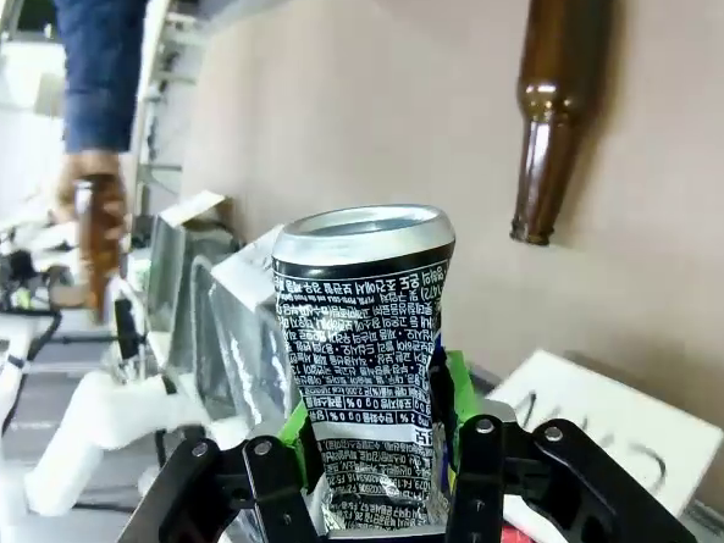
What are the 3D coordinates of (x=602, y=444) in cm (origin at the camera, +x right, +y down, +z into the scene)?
(11.8, 8.5, 18.6)

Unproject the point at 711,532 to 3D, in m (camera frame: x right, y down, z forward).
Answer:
(0.197, 0.147, 0.162)

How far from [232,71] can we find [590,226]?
70.3 cm

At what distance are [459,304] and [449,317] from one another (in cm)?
1.5

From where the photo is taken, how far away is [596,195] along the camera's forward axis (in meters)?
0.248

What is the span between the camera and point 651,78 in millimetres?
210

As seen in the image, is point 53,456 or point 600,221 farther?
point 53,456

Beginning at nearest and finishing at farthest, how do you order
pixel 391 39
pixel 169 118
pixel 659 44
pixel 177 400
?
pixel 659 44
pixel 391 39
pixel 177 400
pixel 169 118

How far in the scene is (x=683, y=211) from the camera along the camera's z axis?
7.99 inches

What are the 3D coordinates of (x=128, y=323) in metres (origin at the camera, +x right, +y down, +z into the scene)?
(-1.060, 0.234, 1.829)

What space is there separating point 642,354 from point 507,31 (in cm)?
24.8

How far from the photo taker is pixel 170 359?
63.0 cm

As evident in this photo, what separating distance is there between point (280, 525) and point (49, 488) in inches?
37.06

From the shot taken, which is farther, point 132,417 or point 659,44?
point 132,417

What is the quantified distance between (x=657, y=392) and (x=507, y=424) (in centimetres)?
17.3

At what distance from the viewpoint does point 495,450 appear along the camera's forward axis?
9.6 cm

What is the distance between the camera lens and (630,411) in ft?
0.632

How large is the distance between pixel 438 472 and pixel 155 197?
2270 mm

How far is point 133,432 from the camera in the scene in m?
0.747

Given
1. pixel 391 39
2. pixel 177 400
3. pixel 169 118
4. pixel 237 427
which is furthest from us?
pixel 169 118

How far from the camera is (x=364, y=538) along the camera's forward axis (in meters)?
0.083

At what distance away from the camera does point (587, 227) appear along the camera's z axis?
0.254m

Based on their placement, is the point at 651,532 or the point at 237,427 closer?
the point at 651,532
